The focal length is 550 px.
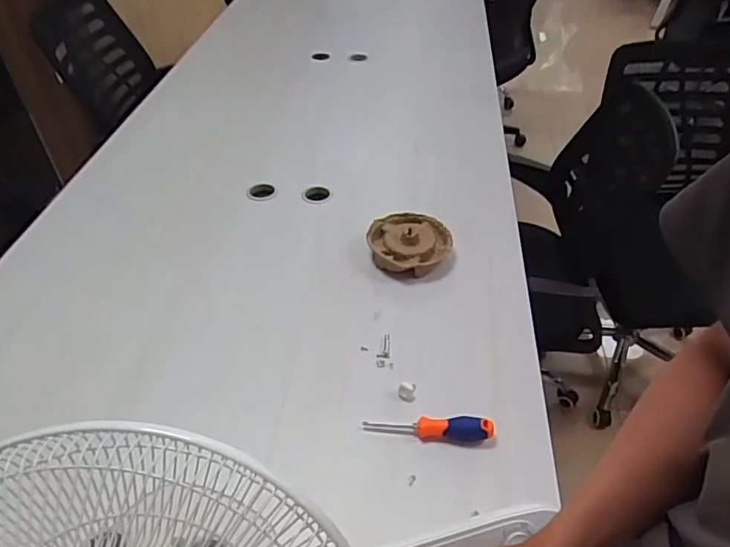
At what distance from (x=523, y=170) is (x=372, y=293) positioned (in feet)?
2.17

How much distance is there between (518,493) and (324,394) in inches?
12.10

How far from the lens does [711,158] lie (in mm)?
1424

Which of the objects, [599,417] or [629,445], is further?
[599,417]

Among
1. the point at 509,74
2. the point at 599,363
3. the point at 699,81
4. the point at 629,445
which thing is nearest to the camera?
the point at 629,445

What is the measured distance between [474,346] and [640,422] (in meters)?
0.51

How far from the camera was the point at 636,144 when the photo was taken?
55.67 inches

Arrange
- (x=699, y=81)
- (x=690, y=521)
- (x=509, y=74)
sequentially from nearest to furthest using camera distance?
(x=690, y=521)
(x=699, y=81)
(x=509, y=74)

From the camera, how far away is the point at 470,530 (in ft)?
1.92

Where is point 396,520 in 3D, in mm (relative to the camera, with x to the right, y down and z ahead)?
(41, 310, 674)

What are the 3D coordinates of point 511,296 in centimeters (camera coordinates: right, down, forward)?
(28.8, 4.7, 106.3)

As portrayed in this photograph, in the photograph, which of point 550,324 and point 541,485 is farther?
point 550,324

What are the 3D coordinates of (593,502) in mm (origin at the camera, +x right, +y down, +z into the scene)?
(180, 180, 413)

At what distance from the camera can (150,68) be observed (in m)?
1.73

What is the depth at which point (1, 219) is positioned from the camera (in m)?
1.19

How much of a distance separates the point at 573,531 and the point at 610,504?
1.44 inches

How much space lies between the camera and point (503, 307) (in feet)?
3.39

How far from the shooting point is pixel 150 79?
176.0 centimetres

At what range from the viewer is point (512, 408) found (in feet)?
2.72

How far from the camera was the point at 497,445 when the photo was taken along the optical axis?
0.75 meters

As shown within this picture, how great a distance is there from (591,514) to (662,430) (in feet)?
0.29

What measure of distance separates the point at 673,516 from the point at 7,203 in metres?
1.30

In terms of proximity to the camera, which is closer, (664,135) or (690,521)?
(690,521)
